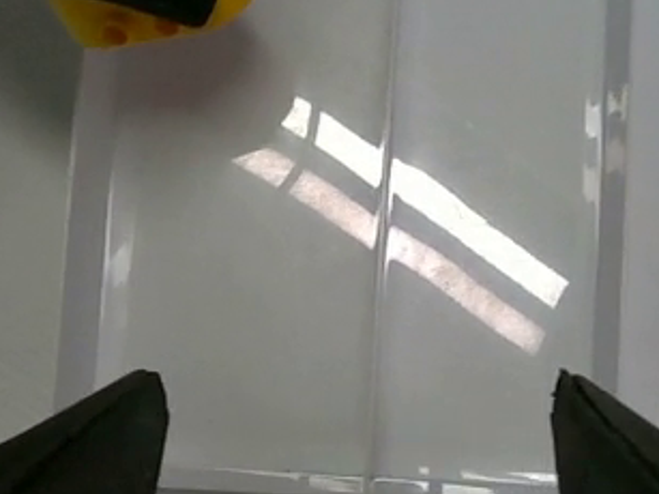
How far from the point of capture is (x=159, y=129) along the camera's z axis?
0.317 metres

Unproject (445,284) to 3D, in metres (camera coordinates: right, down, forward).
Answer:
(0.042, 0.014, 0.303)

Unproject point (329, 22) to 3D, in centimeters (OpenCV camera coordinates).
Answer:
(0.0, -8.3, 31.9)

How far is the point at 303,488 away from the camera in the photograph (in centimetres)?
29.7

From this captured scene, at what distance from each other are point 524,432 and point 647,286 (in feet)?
0.228

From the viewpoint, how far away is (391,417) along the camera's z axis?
0.980 feet

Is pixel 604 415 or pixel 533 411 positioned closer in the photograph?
pixel 604 415

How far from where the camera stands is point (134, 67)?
320 mm

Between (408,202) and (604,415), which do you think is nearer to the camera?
(604,415)

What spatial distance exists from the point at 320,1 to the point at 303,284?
0.106 m

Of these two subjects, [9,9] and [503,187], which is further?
[9,9]

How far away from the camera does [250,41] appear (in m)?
0.320

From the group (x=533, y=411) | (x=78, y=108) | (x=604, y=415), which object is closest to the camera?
(x=604, y=415)

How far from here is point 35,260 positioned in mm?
316

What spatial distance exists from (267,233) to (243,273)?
17 mm

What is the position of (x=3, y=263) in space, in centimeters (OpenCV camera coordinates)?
(-11.9, 0.6, 31.6)

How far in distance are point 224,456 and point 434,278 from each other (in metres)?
0.099

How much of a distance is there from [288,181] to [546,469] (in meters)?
0.140

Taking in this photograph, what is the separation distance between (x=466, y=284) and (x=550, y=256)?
0.106 ft

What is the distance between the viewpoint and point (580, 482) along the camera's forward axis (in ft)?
0.417

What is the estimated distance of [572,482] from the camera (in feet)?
0.440

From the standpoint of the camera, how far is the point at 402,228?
0.307 meters

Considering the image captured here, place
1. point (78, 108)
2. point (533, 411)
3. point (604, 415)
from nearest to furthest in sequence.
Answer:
point (604, 415) → point (533, 411) → point (78, 108)
